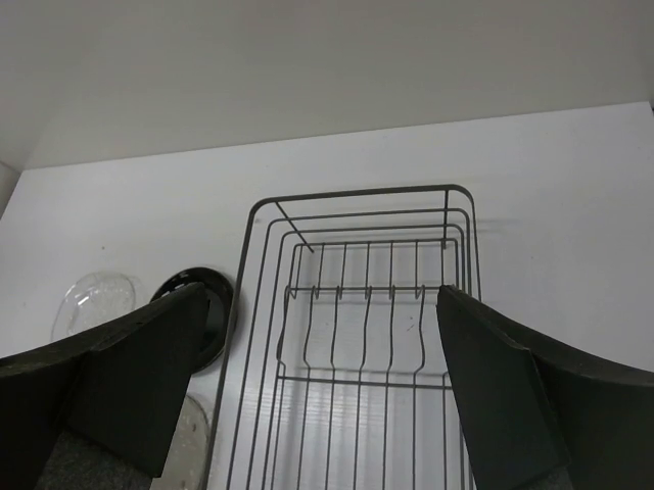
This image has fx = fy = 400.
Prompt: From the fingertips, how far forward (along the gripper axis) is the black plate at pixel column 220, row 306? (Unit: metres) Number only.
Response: 0.21

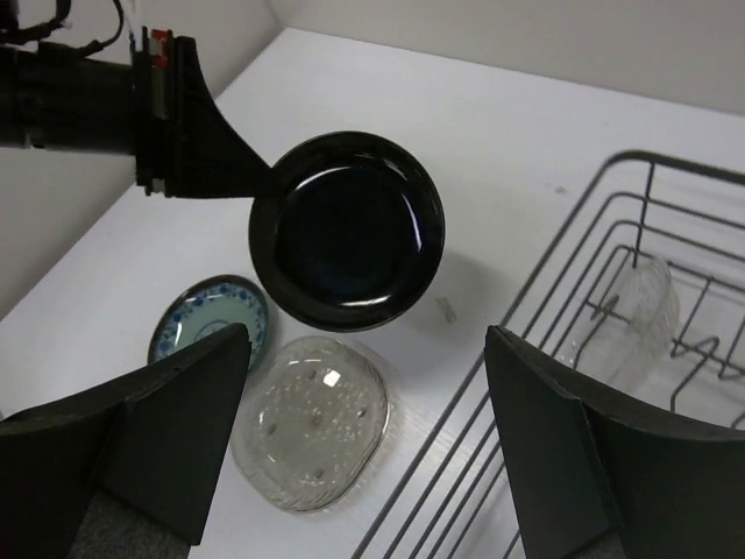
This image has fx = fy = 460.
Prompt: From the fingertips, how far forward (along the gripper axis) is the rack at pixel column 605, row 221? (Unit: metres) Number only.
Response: 0.23

